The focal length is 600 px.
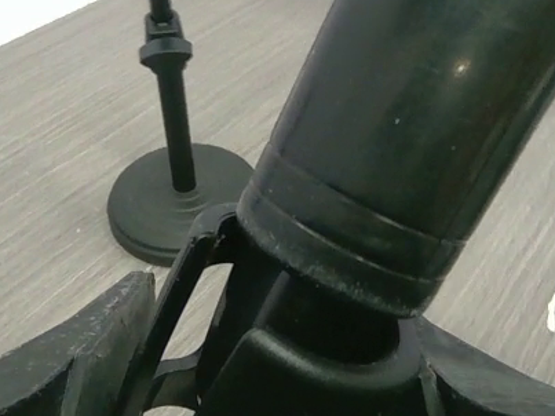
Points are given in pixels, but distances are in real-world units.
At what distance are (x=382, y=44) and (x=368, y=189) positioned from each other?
19mm

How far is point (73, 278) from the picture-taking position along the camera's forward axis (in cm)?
38.2

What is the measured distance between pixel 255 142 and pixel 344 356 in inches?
15.91

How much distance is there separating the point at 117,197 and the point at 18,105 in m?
0.175

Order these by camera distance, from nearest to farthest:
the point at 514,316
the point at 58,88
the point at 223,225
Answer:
the point at 223,225
the point at 514,316
the point at 58,88

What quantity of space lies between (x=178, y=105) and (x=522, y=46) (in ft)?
0.991

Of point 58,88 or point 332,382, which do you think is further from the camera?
point 58,88

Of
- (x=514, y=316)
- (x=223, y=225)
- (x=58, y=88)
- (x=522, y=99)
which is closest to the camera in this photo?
(x=522, y=99)

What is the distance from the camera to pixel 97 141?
48.4cm

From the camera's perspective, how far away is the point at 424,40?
75 mm

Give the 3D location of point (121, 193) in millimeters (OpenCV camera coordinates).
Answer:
(-110, -10, 419)

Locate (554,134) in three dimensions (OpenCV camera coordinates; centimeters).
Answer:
(22.7, -6.0, 49.5)

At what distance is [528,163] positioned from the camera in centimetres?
46.8

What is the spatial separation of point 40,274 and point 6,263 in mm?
27

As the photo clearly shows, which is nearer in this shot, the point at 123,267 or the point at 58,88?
the point at 123,267

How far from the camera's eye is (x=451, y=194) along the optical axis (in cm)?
8.0

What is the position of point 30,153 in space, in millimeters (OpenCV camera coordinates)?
(-198, -44, 471)

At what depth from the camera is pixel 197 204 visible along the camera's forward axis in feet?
1.329

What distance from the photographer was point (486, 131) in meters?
0.077

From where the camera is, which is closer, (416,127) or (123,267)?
(416,127)

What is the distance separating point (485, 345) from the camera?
352 millimetres

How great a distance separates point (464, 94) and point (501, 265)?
0.347m

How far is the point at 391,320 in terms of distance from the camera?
0.292ft
